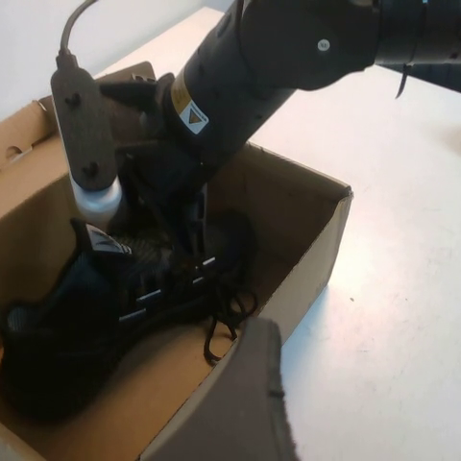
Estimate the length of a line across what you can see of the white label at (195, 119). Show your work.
Physical span ≈ 1.5 cm
Opposite edges: (185, 109), (203, 127)
Apparent span = √((203 - 185)² + (127 - 109)²) = 25 px
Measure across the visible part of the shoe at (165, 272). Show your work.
Physical span ≈ 24.3 cm
Opposite edges: (4, 350), (252, 230)
Apparent span = √((252 - 4)² + (350 - 230)²) = 276 px
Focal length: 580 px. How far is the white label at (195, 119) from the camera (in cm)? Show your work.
Depth = focal length × physical span / apparent span = 580 × 1.5 / 25 = 34.8 cm
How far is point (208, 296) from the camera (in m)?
0.532
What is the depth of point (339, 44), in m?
0.278
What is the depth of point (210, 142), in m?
0.348
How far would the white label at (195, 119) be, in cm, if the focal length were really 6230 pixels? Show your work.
Depth = focal length × physical span / apparent span = 6230 × 1.5 / 25 = 373.8 cm
